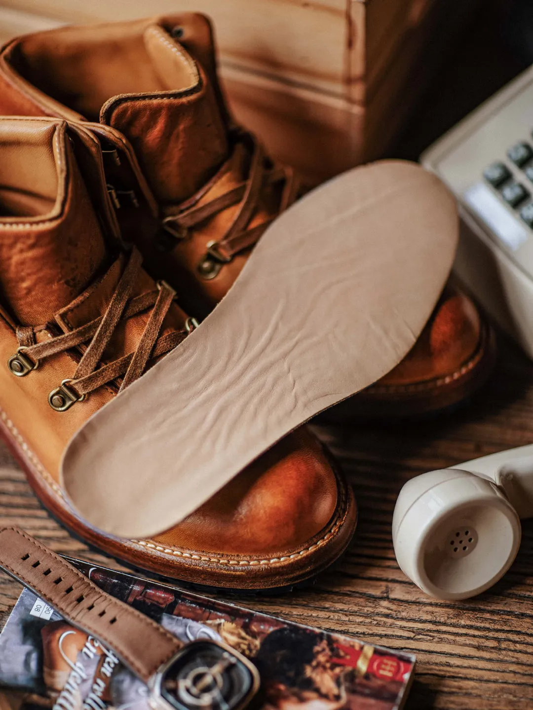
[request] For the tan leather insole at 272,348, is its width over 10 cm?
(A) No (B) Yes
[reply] A
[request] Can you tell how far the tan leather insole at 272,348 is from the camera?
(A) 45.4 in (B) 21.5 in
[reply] B
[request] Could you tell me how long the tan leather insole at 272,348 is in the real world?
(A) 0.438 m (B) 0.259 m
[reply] B
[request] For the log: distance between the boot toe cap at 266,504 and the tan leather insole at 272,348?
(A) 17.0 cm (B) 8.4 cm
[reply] B
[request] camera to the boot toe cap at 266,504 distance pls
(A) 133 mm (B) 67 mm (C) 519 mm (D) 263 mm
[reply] C
